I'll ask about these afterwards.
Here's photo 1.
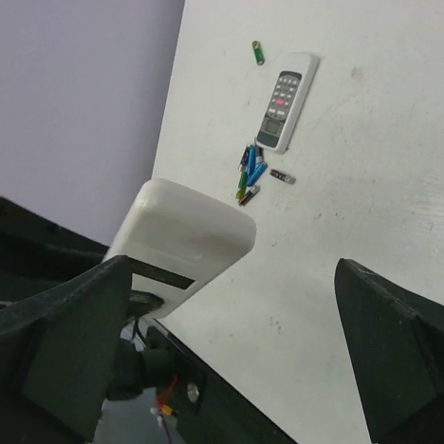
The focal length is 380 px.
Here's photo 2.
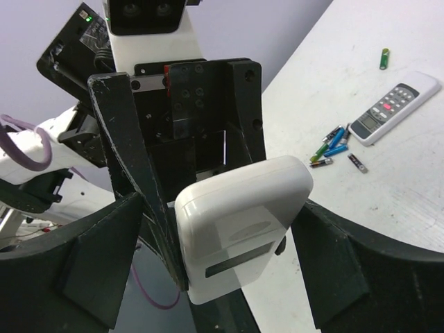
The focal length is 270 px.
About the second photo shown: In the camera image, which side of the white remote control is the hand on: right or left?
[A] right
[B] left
B
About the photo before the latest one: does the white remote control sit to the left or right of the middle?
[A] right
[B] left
A
